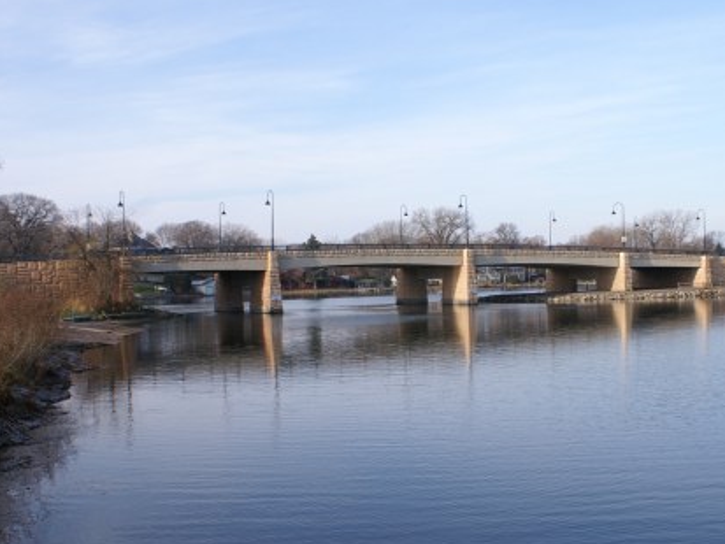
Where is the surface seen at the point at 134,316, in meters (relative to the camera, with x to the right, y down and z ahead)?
(-18.27, 3.61, 75.67)

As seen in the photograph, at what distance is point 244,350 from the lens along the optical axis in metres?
47.1

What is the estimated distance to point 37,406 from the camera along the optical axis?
2711 cm

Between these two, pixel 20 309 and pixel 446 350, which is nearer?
pixel 20 309

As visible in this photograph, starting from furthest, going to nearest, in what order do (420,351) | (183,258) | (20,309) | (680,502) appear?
(183,258) → (420,351) → (20,309) → (680,502)

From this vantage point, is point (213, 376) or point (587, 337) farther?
point (587, 337)

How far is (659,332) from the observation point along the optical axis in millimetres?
48939

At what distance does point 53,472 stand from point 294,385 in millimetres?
13396

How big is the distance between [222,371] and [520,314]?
139 feet

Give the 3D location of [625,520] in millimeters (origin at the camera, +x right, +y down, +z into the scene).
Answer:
(3971, 3749, 13832)

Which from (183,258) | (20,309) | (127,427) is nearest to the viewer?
(127,427)

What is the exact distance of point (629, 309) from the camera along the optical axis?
255ft

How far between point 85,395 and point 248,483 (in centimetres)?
1503

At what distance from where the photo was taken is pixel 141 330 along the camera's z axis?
6377cm

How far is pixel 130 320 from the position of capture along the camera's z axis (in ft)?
242

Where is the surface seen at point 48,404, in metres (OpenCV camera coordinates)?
(-9.36, 3.96, 28.22)

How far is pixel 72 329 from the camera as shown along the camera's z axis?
56.9m

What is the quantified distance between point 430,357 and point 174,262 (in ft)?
145

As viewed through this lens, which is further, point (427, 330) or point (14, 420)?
point (427, 330)

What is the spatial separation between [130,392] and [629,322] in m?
37.7

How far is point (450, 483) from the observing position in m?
16.5

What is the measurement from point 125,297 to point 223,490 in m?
63.1

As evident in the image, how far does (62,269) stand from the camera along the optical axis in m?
73.8
